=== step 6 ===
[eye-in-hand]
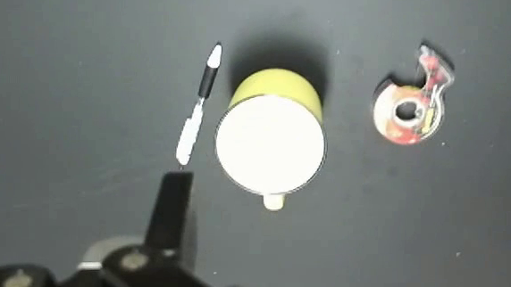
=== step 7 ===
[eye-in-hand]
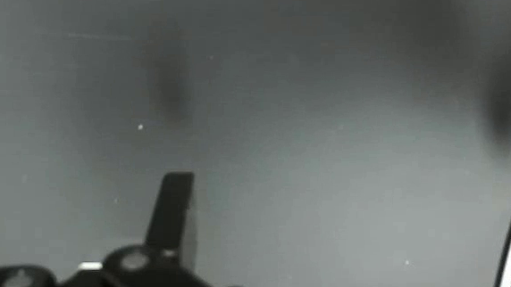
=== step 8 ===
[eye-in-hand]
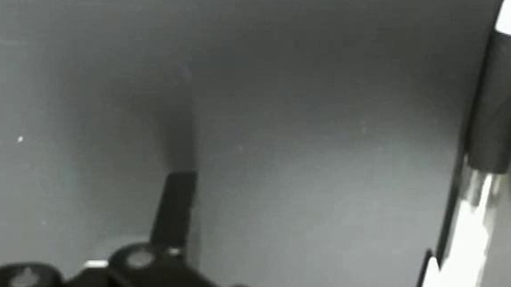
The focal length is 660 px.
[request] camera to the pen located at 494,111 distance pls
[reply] About 16.2 centimetres
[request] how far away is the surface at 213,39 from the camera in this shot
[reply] About 16.6 centimetres
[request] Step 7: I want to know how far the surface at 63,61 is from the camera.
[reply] About 18.9 centimetres
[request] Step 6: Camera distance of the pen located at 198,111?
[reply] About 63.7 centimetres
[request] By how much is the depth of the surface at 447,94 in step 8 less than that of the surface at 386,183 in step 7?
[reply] 3.0 centimetres
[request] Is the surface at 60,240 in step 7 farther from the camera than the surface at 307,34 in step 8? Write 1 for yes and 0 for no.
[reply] 1
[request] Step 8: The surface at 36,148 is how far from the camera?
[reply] About 17.8 centimetres
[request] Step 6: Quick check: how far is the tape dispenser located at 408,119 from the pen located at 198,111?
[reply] About 20.0 centimetres
